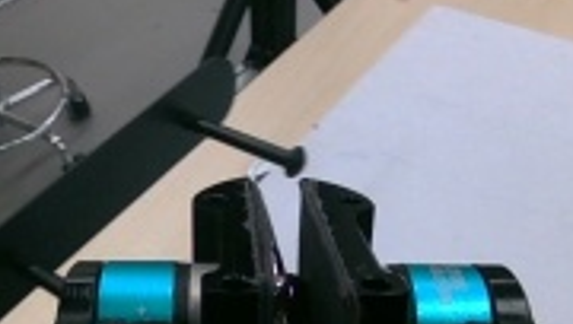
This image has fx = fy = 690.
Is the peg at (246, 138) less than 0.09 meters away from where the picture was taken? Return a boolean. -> False
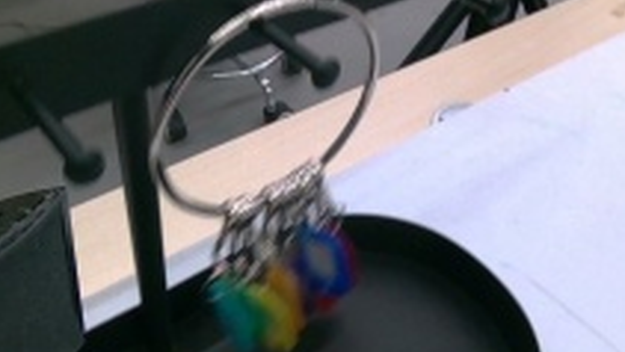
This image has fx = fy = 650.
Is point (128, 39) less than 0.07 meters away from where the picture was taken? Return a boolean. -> False
